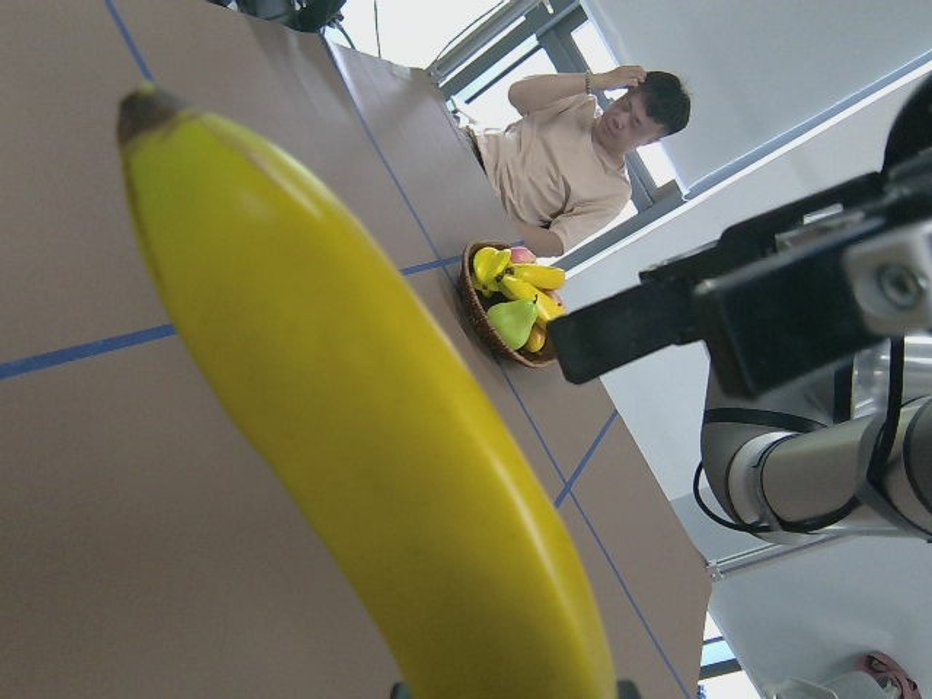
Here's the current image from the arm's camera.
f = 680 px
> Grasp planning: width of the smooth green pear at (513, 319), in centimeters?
6.2 centimeters.
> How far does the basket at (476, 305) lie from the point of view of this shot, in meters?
1.008 meters.
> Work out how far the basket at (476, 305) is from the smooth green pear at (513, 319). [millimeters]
59 millimeters.
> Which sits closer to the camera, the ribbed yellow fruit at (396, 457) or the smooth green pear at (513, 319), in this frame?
The ribbed yellow fruit.
